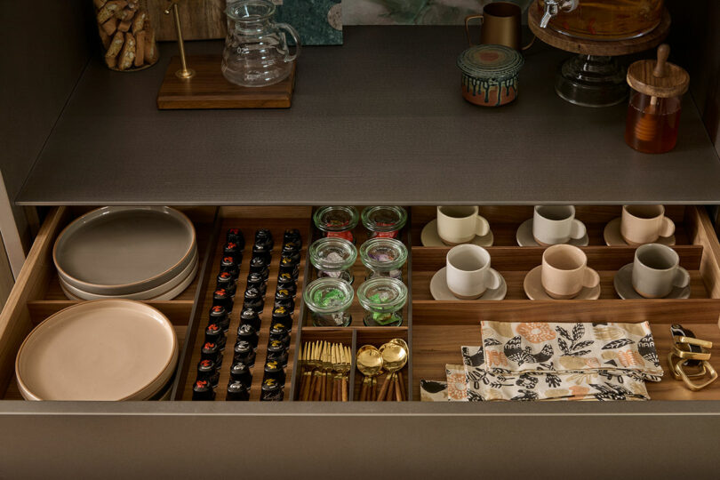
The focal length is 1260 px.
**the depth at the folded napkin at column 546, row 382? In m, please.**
1.841 m.

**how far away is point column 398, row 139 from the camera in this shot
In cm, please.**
200.5 cm.

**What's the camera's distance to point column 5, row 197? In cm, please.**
187.1 cm.

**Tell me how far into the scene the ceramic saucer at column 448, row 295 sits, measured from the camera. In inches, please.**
77.3 in.

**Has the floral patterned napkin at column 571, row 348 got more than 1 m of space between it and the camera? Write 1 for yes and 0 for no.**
1

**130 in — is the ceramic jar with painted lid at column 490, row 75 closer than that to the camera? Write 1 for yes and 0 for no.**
1

